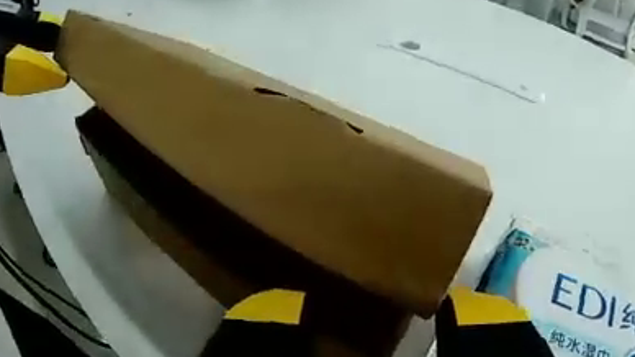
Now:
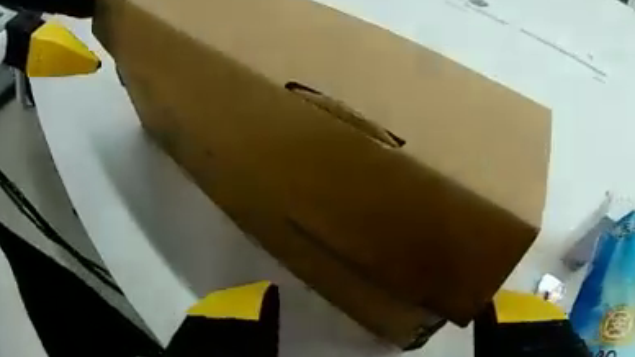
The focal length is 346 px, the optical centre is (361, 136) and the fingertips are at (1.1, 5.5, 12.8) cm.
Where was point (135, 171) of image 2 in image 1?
[100, 236]
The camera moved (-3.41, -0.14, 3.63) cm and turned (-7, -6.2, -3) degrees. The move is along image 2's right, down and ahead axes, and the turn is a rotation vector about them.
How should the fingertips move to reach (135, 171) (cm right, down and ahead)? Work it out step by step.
In image 1: (100, 236)
Lens distortion: too large to triangulate
Estimated depth ≈ 24.6 cm
Right of the camera ≈ -19.1 cm
Down from the camera ≈ 2.9 cm
Offset = (right, down, depth) − fingertips = (-19.1, 2.9, 24.6) − (1.1, 5.5, 12.8) = (-20.2, -2.6, 11.8) cm
Between the fingers? no
